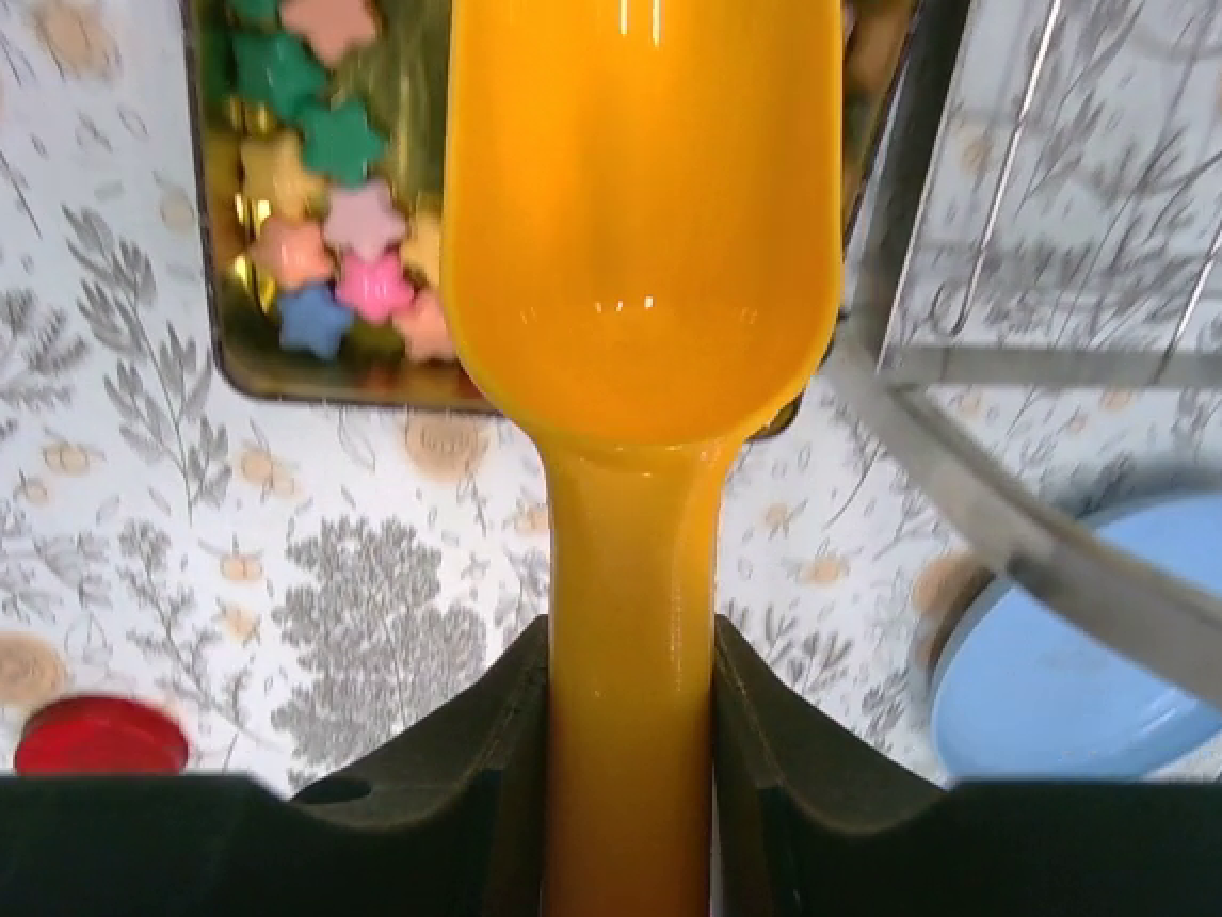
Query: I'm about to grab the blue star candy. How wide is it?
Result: 2.1 cm.
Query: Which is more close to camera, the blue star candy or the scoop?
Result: The scoop.
